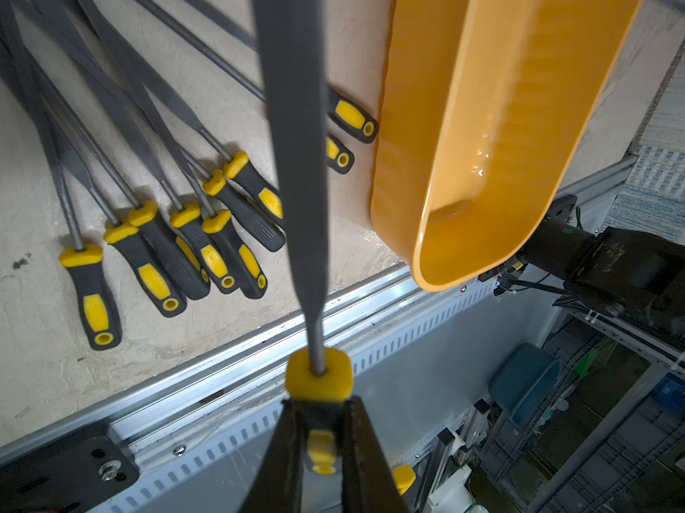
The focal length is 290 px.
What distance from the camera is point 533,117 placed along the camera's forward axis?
25.1 centimetres

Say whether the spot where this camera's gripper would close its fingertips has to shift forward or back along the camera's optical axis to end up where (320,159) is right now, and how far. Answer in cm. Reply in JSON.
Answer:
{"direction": "back", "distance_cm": 4.2}

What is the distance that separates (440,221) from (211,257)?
0.701ft

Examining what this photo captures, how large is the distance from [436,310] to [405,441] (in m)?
0.31

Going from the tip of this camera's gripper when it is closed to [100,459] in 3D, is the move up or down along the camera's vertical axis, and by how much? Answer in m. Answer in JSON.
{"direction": "down", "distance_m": 0.082}

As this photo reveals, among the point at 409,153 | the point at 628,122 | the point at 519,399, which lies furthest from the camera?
the point at 519,399

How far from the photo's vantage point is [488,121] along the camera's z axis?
0.26 m

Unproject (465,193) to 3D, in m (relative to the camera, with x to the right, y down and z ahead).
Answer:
(0.122, -0.059, 0.292)

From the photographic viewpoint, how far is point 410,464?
24.72 inches

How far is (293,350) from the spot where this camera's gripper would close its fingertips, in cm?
17.3

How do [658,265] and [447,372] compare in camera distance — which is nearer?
[658,265]

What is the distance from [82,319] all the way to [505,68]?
0.34 m

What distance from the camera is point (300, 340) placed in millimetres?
263

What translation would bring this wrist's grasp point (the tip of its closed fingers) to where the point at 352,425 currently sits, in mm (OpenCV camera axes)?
(8, -5, -16)

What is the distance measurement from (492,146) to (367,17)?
0.17 meters

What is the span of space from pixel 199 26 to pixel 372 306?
24.4 cm

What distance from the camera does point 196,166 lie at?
14.7cm

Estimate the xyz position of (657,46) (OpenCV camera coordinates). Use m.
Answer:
(0.398, -0.249, 0.380)

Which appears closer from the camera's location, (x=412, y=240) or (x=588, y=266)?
(x=412, y=240)

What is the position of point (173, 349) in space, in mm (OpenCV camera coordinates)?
(-119, 61, 197)

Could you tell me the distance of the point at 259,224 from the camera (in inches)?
6.75

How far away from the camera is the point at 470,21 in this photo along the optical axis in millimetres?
125

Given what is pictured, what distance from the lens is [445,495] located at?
2.615 ft

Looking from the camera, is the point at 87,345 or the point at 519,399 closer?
the point at 87,345

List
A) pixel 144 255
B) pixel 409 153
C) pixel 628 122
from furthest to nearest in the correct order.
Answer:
pixel 628 122 > pixel 409 153 > pixel 144 255

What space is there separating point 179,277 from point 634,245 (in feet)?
1.43

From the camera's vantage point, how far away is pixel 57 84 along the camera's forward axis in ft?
0.36
